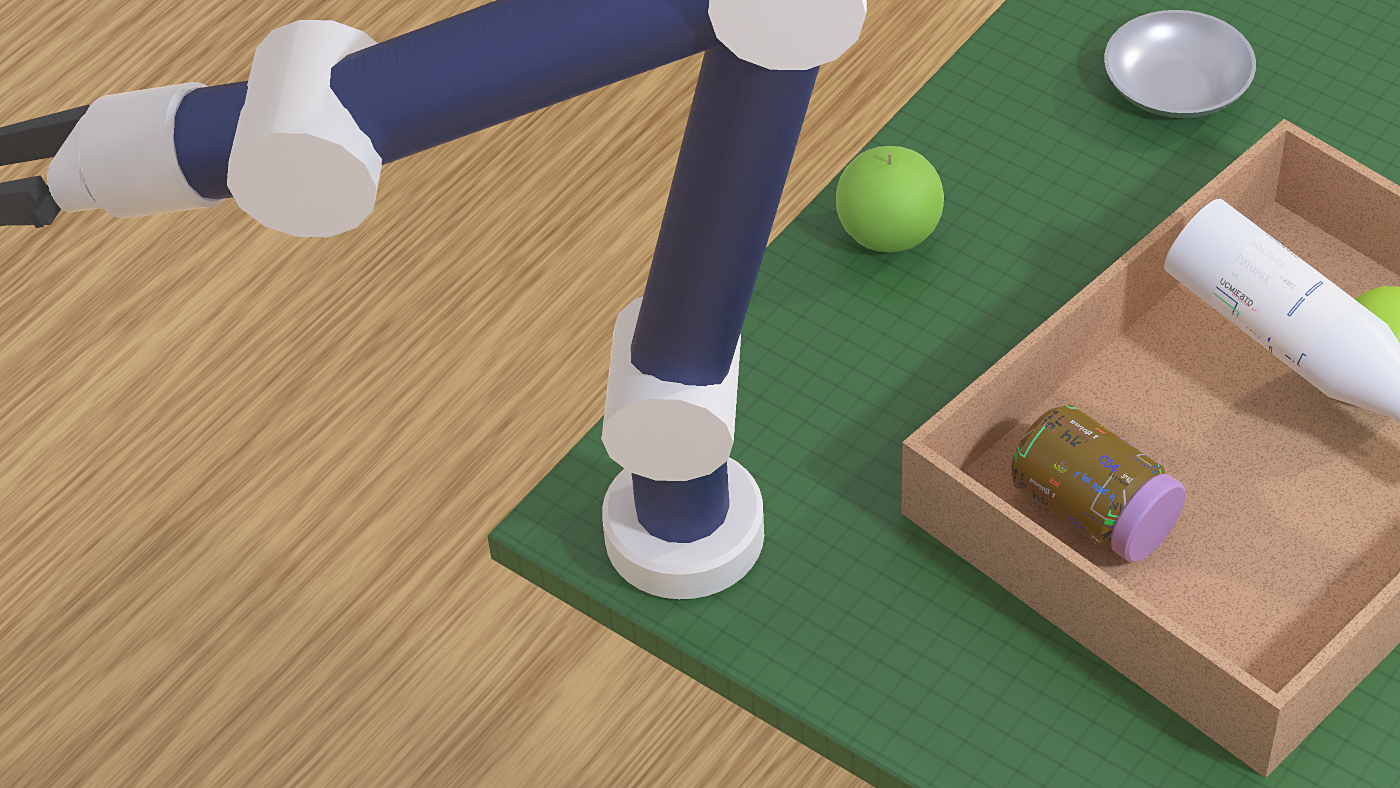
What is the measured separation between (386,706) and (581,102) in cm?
82.1

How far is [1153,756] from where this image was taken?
5.553 feet

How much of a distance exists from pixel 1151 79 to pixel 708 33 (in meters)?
0.733

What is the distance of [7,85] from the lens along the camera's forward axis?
3.148 meters

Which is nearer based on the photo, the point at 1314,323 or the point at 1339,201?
the point at 1314,323

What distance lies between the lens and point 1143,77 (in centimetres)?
207.3

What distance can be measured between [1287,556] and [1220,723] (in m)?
0.153

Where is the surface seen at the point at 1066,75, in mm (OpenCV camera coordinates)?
(278, -242, 2084)

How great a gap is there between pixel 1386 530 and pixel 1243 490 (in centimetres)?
9.5

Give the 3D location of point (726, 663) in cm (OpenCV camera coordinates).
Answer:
(1.7, 17.2, 175.2)

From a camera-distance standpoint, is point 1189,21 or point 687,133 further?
point 1189,21

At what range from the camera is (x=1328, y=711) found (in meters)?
1.702

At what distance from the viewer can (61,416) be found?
2.822 meters

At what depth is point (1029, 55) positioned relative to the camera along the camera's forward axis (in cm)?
210.0

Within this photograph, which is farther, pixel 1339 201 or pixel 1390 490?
pixel 1339 201

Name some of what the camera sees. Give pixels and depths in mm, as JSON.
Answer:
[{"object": "jar", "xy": [1097, 483], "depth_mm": 1751}]

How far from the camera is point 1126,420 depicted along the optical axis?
1.861 meters

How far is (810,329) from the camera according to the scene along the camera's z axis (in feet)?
6.336
